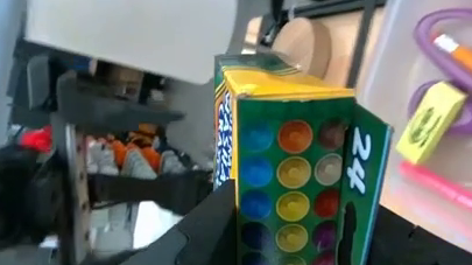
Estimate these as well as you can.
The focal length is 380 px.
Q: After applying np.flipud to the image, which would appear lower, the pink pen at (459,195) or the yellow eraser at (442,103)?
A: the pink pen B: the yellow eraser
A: B
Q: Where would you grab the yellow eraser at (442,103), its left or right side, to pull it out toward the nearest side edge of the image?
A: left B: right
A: B
